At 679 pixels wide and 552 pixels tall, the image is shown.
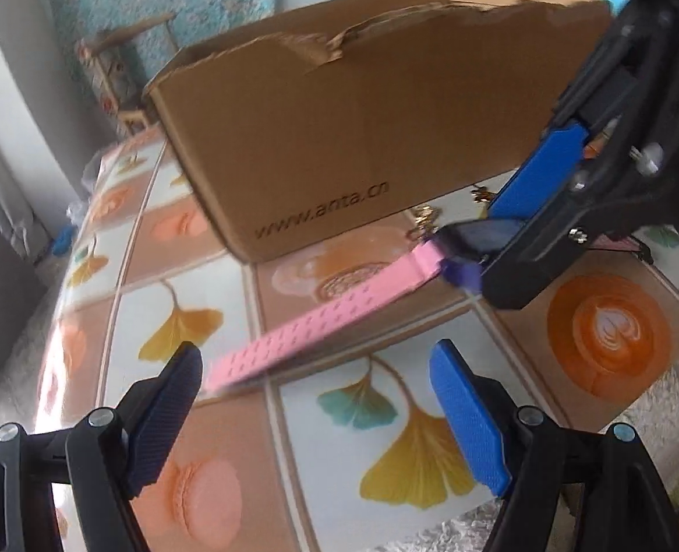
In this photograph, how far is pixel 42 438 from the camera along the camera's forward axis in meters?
0.057

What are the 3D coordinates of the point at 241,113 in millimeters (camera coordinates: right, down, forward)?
(-42, -70, 139)

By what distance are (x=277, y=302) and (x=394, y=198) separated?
0.282ft

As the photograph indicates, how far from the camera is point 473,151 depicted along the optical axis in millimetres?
187

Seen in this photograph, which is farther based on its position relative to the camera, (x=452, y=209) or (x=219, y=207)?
(x=452, y=209)

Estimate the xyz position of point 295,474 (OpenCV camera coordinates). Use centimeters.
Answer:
(-1.5, 7.4, 11.8)

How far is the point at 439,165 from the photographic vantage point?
0.619 ft

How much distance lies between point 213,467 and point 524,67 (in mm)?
248

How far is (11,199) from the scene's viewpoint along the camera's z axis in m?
1.080

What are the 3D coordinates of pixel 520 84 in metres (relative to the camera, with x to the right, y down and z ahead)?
(0.104, -0.105, 0.162)

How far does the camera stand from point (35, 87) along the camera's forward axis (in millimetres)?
969

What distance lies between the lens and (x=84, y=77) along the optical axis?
51.49 inches

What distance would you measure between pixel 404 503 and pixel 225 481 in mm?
68

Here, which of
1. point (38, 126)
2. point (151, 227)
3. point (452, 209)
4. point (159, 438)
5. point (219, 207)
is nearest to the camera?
point (159, 438)

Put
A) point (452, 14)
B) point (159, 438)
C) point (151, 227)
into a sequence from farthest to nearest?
point (151, 227)
point (452, 14)
point (159, 438)

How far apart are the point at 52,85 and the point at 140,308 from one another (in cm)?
177.2

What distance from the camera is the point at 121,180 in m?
0.356

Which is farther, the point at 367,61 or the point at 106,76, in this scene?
the point at 106,76

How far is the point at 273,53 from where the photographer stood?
12.4cm

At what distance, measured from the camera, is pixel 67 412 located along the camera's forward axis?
0.150 m

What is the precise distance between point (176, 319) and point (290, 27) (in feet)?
1.031

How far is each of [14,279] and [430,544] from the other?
1.483 metres

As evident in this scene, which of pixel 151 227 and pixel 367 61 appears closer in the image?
pixel 367 61
